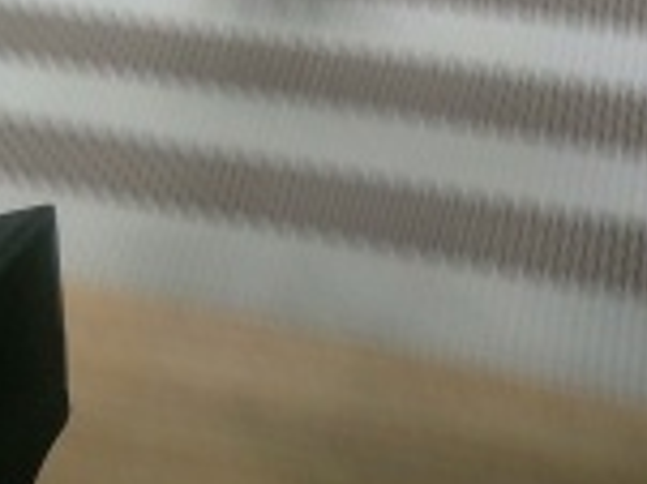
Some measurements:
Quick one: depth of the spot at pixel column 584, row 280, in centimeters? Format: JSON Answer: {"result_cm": 13.2}
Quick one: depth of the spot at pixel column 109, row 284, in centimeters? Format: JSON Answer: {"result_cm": 14.1}
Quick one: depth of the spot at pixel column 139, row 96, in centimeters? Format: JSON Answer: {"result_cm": 15.5}
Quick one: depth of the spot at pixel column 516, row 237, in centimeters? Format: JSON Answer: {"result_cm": 13.6}
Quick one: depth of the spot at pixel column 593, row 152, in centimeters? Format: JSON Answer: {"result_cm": 14.0}
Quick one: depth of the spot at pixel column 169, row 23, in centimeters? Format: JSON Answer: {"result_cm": 16.0}
